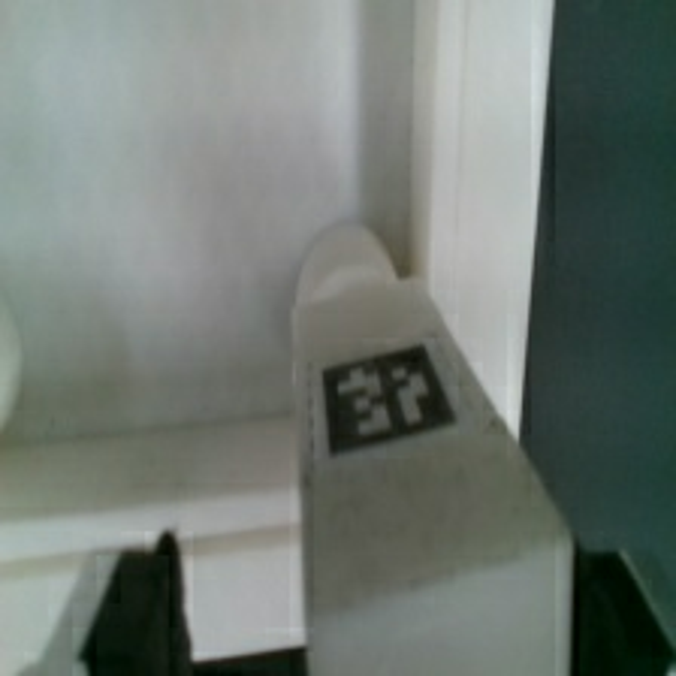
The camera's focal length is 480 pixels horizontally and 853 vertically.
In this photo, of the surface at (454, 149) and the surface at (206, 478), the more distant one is the surface at (206, 478).
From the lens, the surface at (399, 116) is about 0.141 m away.
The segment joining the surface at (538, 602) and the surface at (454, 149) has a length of 0.073 m.
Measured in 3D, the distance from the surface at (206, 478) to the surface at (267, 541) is 0.021 m.
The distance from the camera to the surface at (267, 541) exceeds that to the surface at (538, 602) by 0.074 m.
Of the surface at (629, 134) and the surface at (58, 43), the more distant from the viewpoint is the surface at (629, 134).
